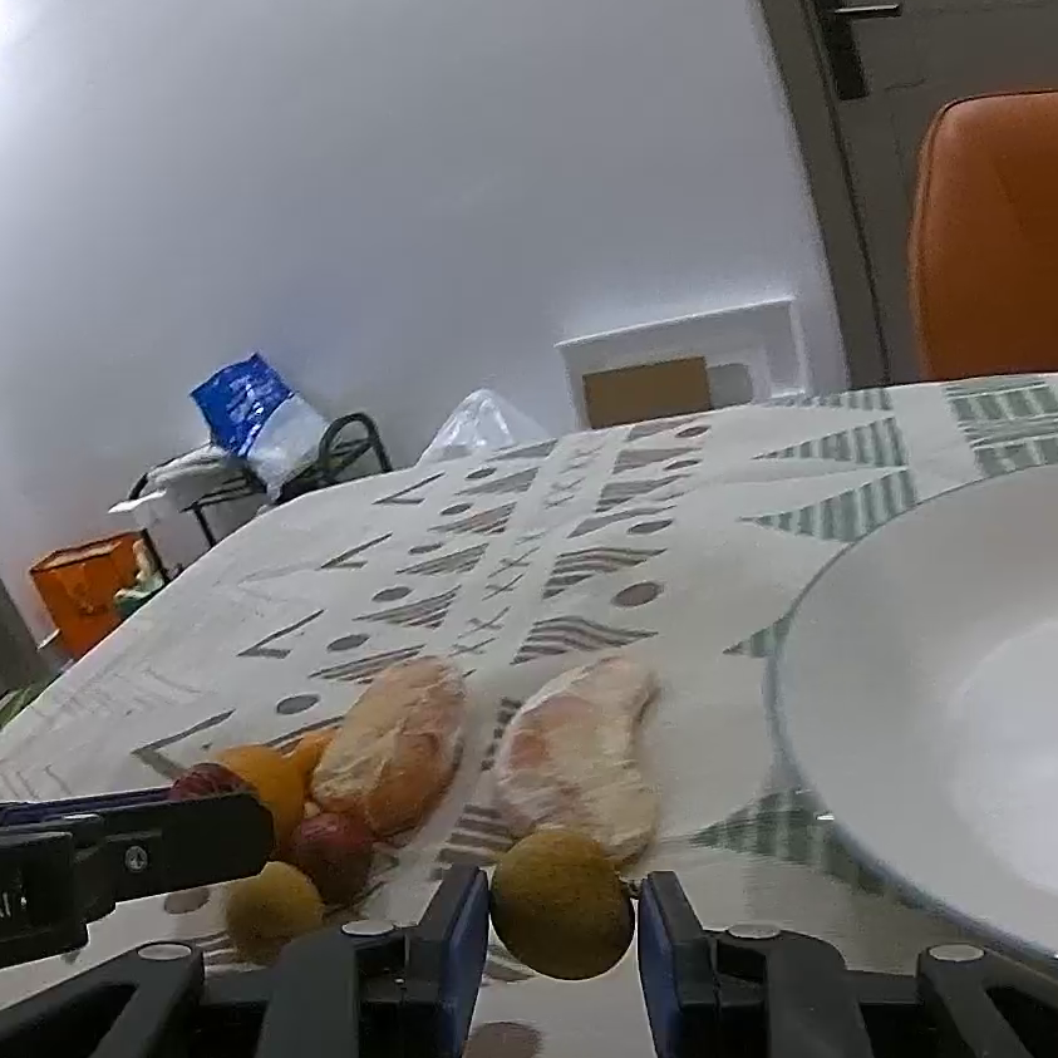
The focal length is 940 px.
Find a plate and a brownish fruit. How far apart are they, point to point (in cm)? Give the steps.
Plate: at (983, 841), depth ≈ 19.5 cm
Brownish fruit: at (562, 904), depth ≈ 13.0 cm
Gap in the image plane ≈ 9.5 cm
Depth gap = 19.5 - 13.0 = 6.5 cm
Total distance = sqrt(gap in the image plane^2 + depth gap^2) = sqrt(9.5^2 + 6.5^2) = 11.5 cm
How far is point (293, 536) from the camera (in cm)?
55.1
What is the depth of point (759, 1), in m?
1.266
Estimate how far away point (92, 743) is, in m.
0.378
